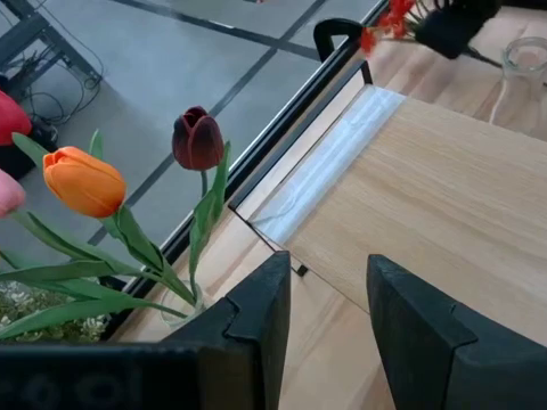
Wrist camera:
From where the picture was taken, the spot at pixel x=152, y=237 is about 1824 millimetres away.
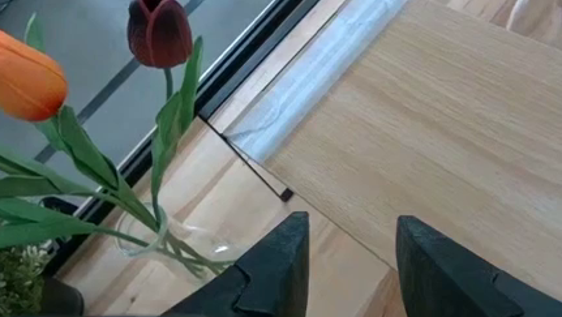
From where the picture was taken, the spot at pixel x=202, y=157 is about 541 millimetres away.
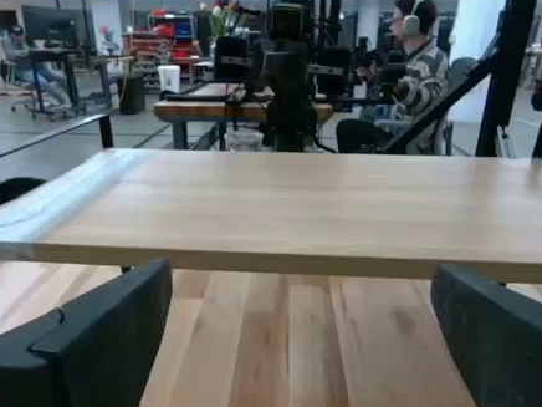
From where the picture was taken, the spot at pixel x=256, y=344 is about 350 millimetres away.
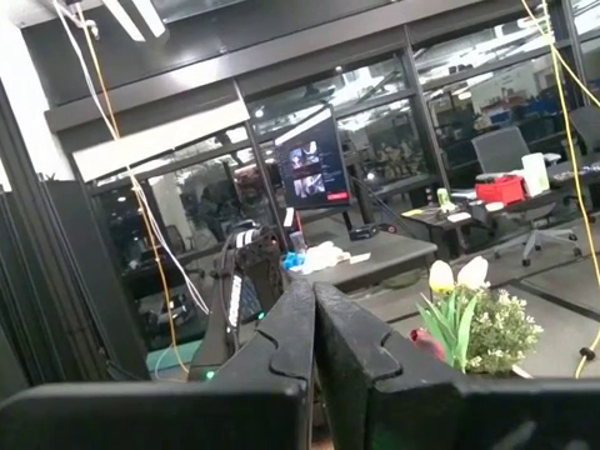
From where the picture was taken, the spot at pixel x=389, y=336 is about 73 millimetres away.
